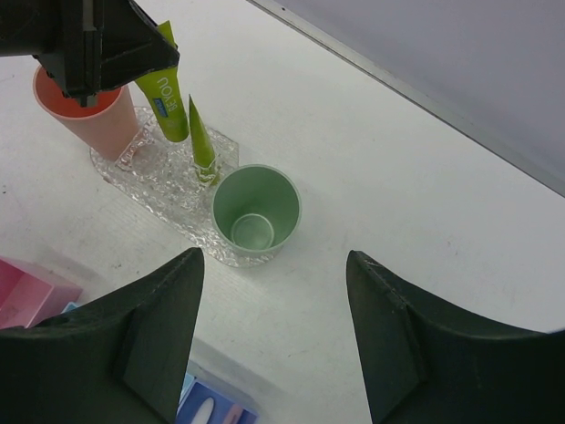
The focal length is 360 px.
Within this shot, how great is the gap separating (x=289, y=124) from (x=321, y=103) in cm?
6.1

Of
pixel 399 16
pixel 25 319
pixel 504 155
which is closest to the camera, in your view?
pixel 25 319

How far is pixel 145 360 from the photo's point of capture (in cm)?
8.6

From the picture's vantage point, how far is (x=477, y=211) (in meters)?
0.518

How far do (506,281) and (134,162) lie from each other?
1.749 ft

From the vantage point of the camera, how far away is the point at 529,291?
496mm

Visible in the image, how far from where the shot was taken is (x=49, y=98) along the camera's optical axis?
1.199 feet

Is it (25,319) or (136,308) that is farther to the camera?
(25,319)

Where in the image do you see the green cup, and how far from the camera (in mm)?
(255, 215), 470 mm

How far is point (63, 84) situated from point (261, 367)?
0.358 m

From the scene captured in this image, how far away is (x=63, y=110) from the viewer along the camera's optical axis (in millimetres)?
388

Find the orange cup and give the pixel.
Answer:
[81,110]

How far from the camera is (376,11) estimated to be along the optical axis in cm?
50.6

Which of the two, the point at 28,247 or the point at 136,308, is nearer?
the point at 136,308

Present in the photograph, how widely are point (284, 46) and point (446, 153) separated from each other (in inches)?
11.61

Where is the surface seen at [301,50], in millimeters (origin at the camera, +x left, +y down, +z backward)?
(-29, -249, -552)

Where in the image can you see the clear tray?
(163, 203)

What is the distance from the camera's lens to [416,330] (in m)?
0.076

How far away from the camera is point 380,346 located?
102 millimetres

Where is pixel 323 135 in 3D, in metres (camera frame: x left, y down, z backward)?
(-0.060, -0.111, -0.520)
